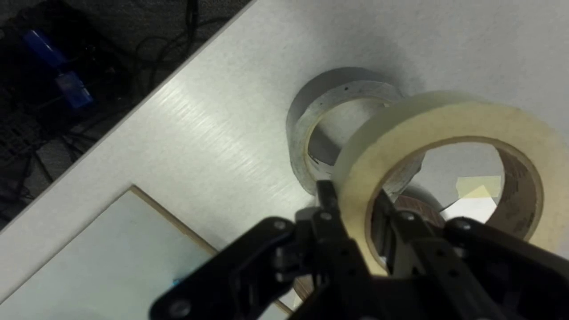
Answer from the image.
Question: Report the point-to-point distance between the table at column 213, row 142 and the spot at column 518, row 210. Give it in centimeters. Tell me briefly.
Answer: Roughly 22.2 centimeters.

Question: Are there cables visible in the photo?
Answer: Yes, there are.

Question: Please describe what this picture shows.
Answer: A black robotic gripper holds a roll of cream-coloured tape above a light grey surface on which a grey roll of tape lies, with a pale board nearby and dark cables visible beyond the edge.

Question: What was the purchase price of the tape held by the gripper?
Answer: The price of the tape cannot be determined from the photo.

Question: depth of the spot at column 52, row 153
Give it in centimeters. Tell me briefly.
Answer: 112.2 centimeters from the camera.

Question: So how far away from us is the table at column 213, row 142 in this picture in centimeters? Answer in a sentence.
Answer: It's about 28.8 centimeters away.

